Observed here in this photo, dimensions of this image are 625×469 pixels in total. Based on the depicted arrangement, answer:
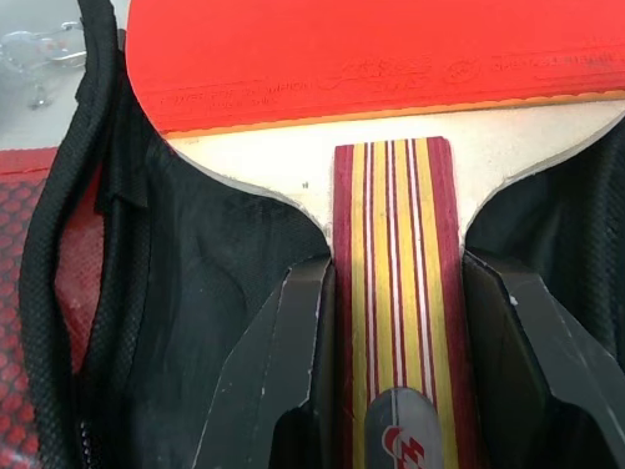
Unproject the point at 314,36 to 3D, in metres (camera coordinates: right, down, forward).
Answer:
(0.001, -0.048, 0.117)

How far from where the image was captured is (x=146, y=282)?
4.97 inches

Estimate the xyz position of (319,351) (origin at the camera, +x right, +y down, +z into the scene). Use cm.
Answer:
(0.1, 1.5, 6.5)

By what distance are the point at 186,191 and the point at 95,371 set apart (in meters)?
0.049

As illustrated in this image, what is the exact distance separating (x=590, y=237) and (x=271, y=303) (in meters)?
0.076

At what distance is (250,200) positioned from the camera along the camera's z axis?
12.6cm

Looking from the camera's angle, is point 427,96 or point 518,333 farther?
point 427,96

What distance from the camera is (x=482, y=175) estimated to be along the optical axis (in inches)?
3.87

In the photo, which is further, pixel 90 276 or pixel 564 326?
pixel 90 276

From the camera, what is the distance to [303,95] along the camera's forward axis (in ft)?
0.372

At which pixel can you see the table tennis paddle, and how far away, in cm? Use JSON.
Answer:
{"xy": [397, 10], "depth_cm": 11.5}

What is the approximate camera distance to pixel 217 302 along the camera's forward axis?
0.121 metres

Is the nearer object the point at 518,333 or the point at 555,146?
the point at 518,333

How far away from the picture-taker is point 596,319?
0.099 metres

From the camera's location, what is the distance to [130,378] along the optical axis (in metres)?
0.117

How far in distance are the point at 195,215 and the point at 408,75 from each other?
6.4cm

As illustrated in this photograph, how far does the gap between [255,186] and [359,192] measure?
2.5 centimetres

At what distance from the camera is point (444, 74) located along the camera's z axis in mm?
108
